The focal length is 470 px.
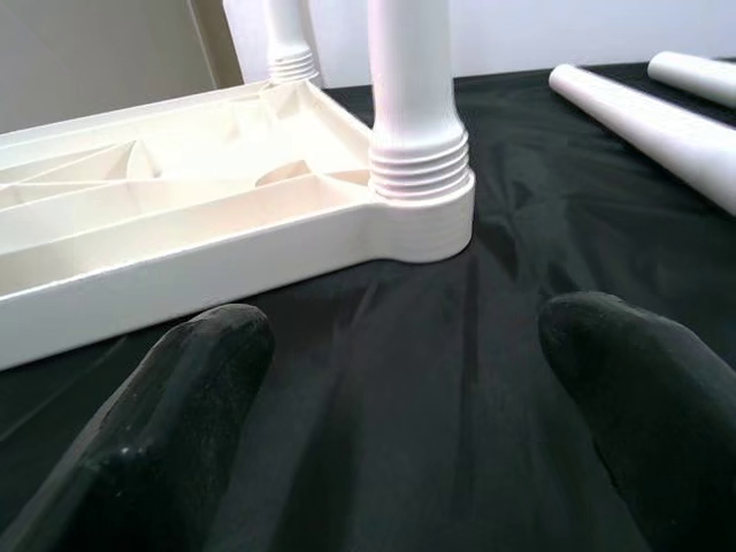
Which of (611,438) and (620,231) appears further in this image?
(620,231)

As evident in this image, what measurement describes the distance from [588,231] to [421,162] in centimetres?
9.9

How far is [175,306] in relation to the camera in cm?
20.7

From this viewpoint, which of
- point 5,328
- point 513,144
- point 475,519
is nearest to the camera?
point 475,519

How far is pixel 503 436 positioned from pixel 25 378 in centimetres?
19.1

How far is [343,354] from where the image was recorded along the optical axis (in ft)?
0.598

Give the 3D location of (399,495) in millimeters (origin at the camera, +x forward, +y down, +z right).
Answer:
(134, 65, 9)

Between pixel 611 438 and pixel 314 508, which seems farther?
pixel 314 508

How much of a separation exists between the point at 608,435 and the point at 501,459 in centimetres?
6.8

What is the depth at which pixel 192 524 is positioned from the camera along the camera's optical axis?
2.58 inches

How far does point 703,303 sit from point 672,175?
0.121 meters

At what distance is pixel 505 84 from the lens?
17.76 inches

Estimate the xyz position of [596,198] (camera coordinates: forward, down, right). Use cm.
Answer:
(26.2, -4.0, 12.8)

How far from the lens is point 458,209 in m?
0.217

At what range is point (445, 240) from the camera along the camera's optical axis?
0.223m

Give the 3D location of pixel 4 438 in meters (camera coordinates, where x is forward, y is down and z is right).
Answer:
(0.170, 0.062, -0.134)

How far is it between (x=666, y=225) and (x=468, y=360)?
0.443 feet

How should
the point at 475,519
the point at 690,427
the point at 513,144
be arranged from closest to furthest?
the point at 690,427, the point at 475,519, the point at 513,144

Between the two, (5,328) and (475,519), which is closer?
(475,519)

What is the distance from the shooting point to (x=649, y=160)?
11.45 inches

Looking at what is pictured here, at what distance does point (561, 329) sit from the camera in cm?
9.3

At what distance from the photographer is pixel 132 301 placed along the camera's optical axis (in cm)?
19.9

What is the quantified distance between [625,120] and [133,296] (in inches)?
11.67
